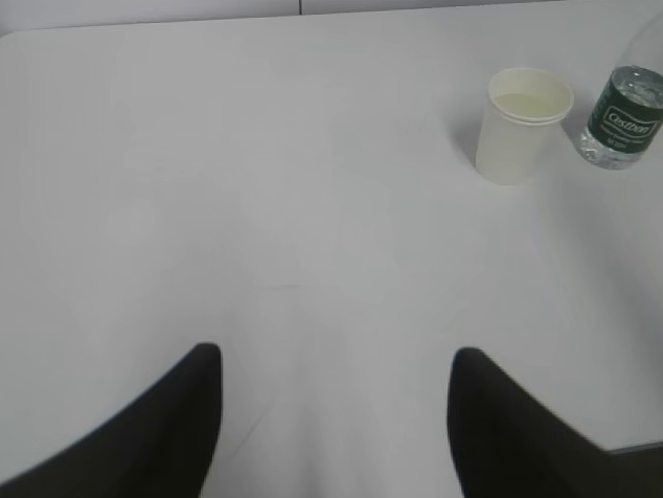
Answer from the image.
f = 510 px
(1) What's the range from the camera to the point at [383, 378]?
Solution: ~36.5cm
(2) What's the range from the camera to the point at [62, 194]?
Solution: ~47.0cm
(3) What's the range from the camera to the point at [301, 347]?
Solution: ~37.9cm
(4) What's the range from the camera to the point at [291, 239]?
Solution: ~44.1cm
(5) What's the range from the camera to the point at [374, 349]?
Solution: ~37.9cm
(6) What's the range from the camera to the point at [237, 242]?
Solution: ~43.8cm
